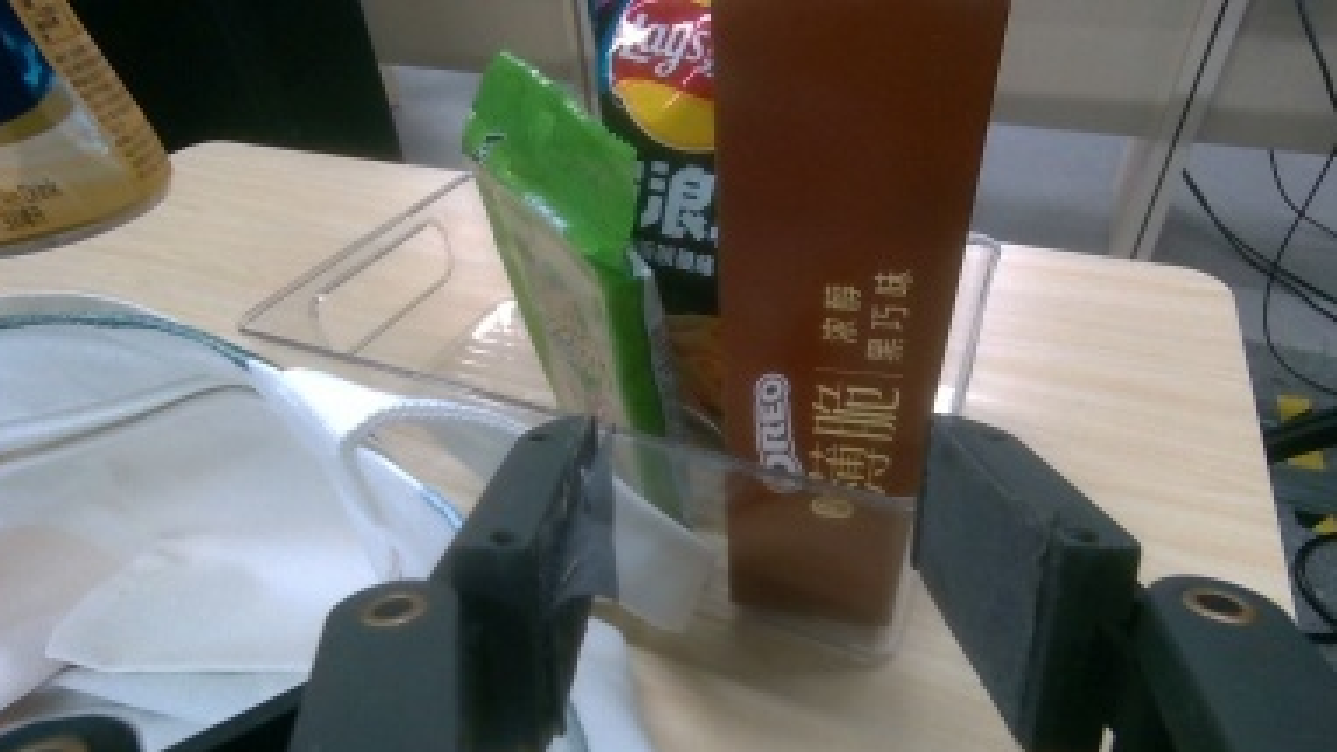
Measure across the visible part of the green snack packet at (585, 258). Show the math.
Actual size ~ 12.2 cm
Edge pixels: (517, 61), (646, 431)
Apparent size = sqrt((646 - 517)**2 + (431 - 61)**2) = 392 px
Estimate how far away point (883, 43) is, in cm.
13.7
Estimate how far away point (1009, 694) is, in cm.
7.8
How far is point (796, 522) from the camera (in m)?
0.22
